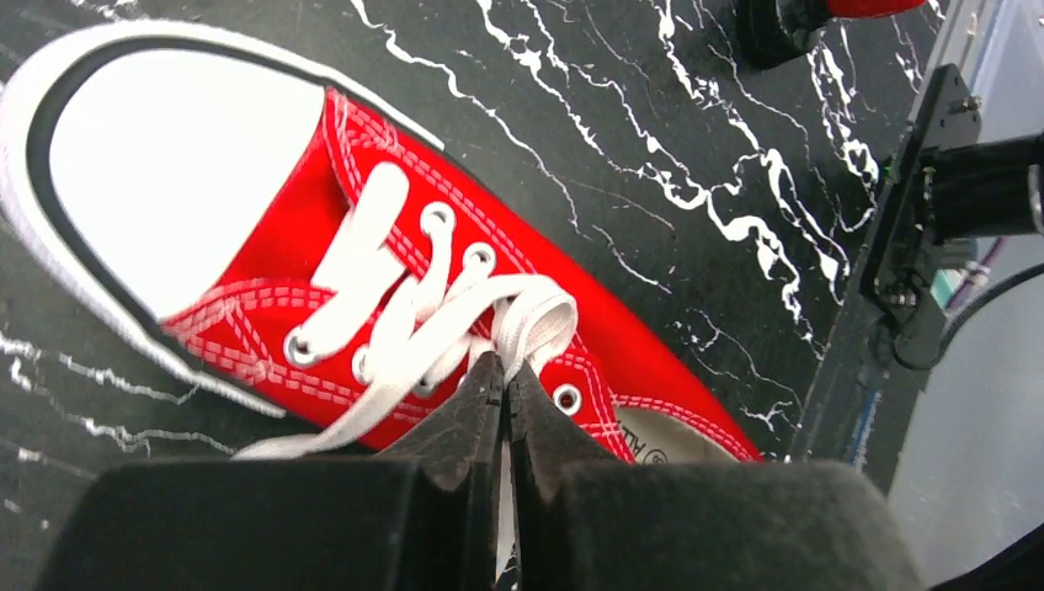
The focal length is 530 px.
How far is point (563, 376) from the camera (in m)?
0.159
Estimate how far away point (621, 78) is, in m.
0.229
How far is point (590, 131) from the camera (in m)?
0.221
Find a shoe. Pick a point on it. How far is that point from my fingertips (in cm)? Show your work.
Where the fingertips would meet: pixel (504, 364), depth ≈ 14.9 cm
Shoe: pixel (255, 218), depth ≈ 11.7 cm
Forward = object depth - fingertip depth = 11.7 - 14.9 = -3.2 cm
Right of the fingertips ≈ -5.5 cm
Down from the fingertips ≈ -3.6 cm
Straight-line distance = sqrt(forward^2 + right^2 + down^2) = sqrt((-3.2)^2 + (-5.5)^2 + (-3.6)^2) = 7.3 cm
